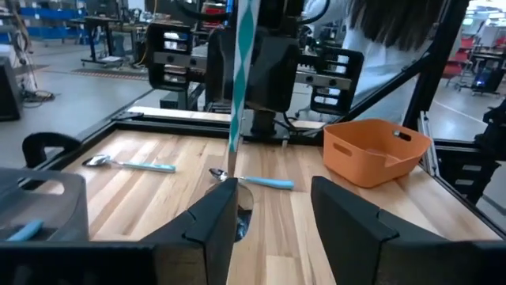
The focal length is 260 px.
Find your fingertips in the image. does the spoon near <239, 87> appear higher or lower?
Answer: higher
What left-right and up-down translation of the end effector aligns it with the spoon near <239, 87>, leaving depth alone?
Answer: 0.019 m to the left, 0.036 m up
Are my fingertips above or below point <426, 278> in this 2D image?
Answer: above
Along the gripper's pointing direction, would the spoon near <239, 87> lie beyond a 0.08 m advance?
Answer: nope
